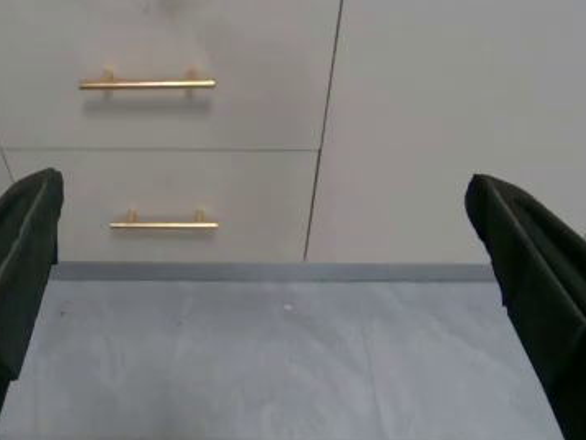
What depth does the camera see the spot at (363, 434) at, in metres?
Estimated at 0.838 metres.

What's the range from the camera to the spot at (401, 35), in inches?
It's 24.0 inches away.

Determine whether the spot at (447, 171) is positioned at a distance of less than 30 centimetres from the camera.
no

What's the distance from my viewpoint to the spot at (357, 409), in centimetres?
The depth is 85.9 centimetres.

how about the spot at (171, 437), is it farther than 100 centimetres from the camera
no

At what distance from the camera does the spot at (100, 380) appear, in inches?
I'd estimate 32.8 inches.

